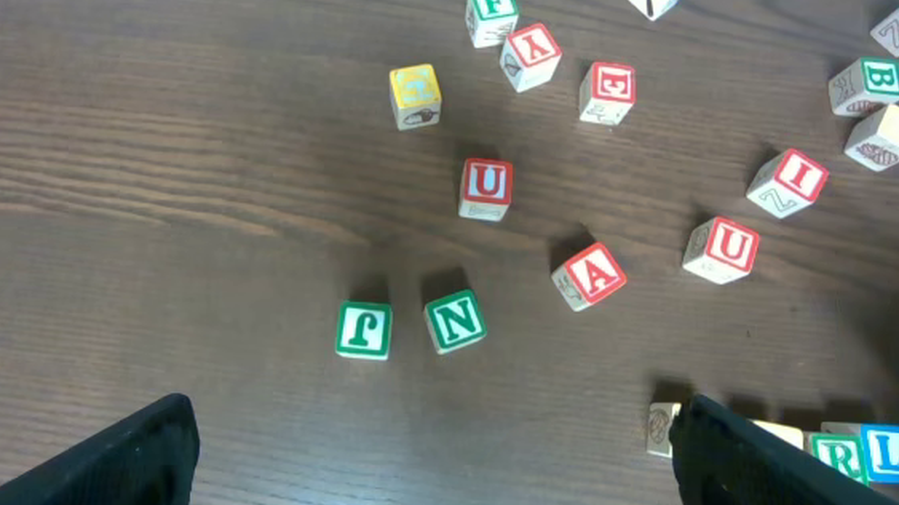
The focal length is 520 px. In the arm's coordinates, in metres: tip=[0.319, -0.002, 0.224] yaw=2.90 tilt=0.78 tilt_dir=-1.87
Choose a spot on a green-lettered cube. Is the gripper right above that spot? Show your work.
Green-lettered cube: at (364, 322)
Going straight down, the gripper lands at: (402, 418)
Gap right in the picture ≈ -0.023 m
Gap up in the picture ≈ 0.053 m
Picture right, in the arm's axes = (cos(yaw), sin(yaw)) = (cos(2.90), sin(2.90)) = (-0.971, 0.239)
Picture up, in the arm's axes = (-sin(yaw), cos(yaw)) = (-0.239, -0.971)
Move = gap right · picture right + gap up · picture up = -0.023 · (-0.971, 0.239) + 0.053 · (-0.239, -0.971) = (0.010, -0.057) m
New position = tip + move = (0.319, -0.002) + (0.010, -0.057) = (0.329, -0.059) m
Length of the move = √(0.010² + (-0.057)²) = 0.058 m
Lined up (within 0.02 m)? 0.058 ≥ 0.02, so no
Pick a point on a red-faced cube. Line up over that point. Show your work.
Red-faced cube: at (588, 278)
Going straight down, the gripper lands at: (402, 418)
Gap right in the picture ≈ 0.111 m
Gap up in the picture ≈ 0.082 m
Picture right, in the arm's axes = (cos(yaw), sin(yaw)) = (cos(2.90), sin(2.90)) = (-0.971, 0.239)
Picture up, in the arm's axes = (-sin(yaw), cos(yaw)) = (-0.239, -0.971)
Move = gap right · picture right + gap up · picture up = 0.111 · (-0.971, 0.239) + 0.082 · (-0.239, -0.971) = (-0.127, -0.053) m
New position = tip + move = (0.319, -0.002) + (-0.127, -0.053) = (0.192, -0.055) m
Length of the move = √((-0.127)² + (-0.053)²) = 0.138 m
Lined up before moving (within 0.02 m)? 0.138 ≥ 0.02, so no
